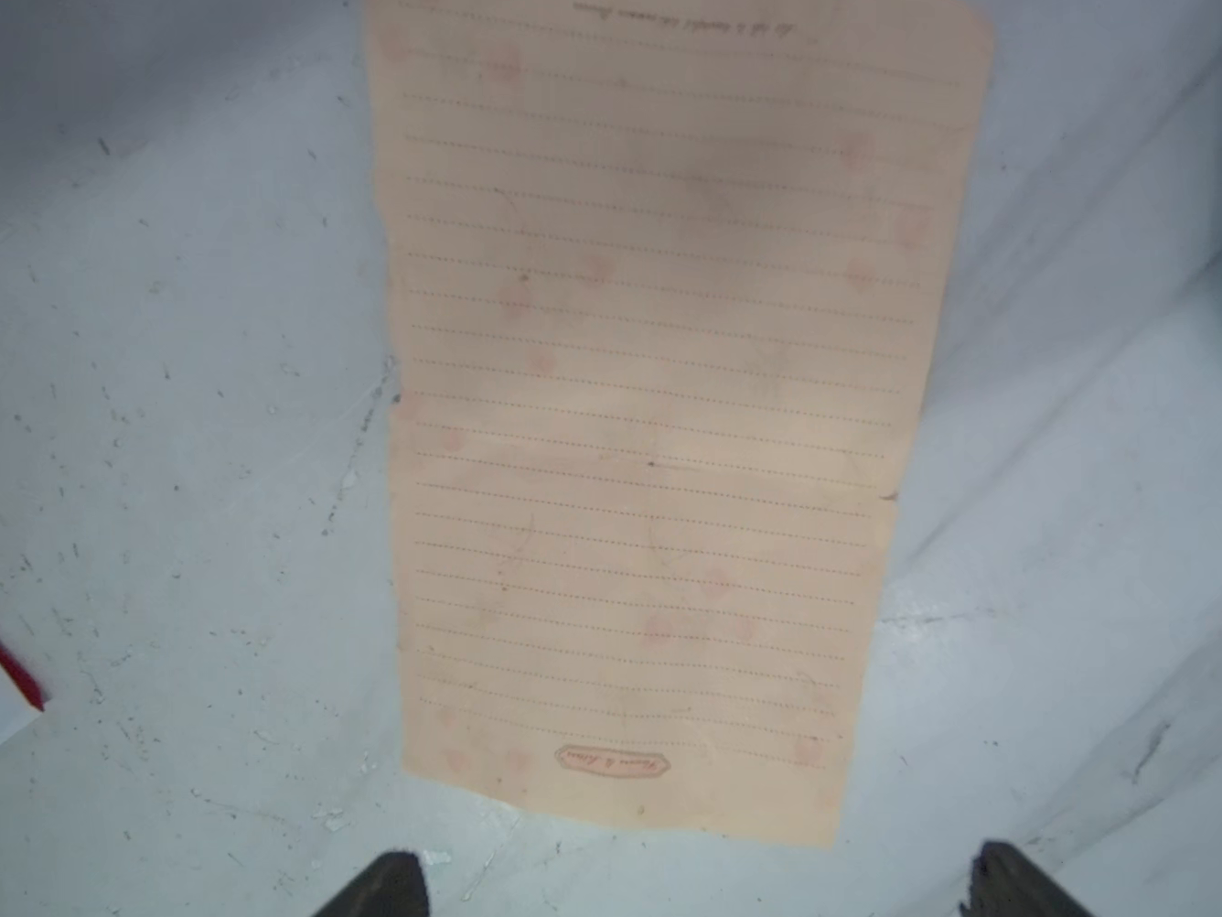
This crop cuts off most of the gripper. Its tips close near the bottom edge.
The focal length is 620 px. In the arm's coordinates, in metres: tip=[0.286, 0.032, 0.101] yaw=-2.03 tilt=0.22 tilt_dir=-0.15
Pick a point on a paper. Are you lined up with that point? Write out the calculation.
Paper: pixel (673, 178)
Going straight down, the gripper lands at: (714, 631)
Gap right in the picture ≈ -0.012 m
Gap up in the picture ≈ 0.112 m
Picture right, in the arm's axes = (cos(yaw), sin(yaw)) = (cos(-2.03), sin(-2.03)) = (-0.443, -0.896)
Picture up, in the arm's axes = (-sin(yaw), cos(yaw)) = (0.896, -0.443)
Move = gap right · picture right + gap up · picture up = -0.012 · (-0.443, -0.896) + 0.112 · (0.896, -0.443) = (0.106, -0.039) m
Target = tip + move = (0.286, 0.032) + (0.106, -0.039) = (0.392, -0.007) m
Distance to move = √(0.106² + (-0.039)²) = 0.113 m
Lined up (within 0.02 m)? 0.113 ≥ 0.02, so no
